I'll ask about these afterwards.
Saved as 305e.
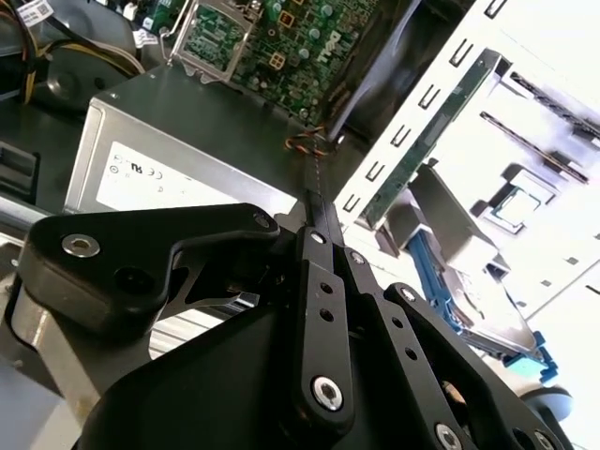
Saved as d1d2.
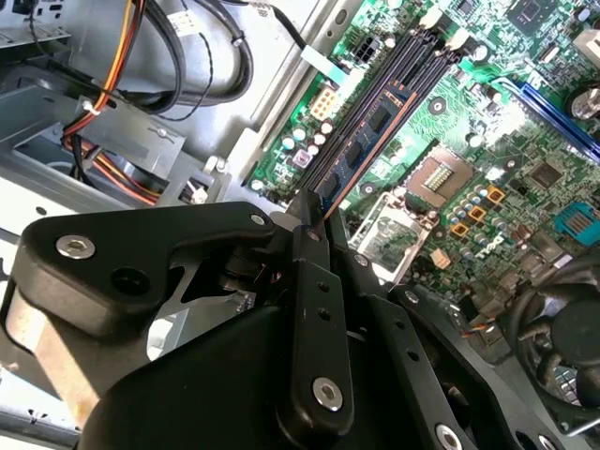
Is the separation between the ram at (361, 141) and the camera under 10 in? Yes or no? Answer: Yes
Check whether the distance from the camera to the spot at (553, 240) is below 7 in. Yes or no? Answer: No
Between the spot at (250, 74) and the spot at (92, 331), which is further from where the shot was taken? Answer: spot at (250, 74)
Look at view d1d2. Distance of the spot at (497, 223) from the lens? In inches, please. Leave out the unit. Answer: 11.6
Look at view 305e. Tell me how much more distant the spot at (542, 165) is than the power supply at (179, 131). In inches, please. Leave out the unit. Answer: 6.1
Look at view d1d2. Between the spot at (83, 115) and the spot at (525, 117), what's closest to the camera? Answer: spot at (83, 115)
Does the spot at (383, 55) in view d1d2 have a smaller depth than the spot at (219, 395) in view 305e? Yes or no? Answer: No
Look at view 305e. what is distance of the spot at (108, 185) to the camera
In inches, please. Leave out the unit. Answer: 8.6
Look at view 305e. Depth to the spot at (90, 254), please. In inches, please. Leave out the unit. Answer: 2.8
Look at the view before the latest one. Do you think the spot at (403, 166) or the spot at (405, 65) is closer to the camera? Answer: spot at (405, 65)
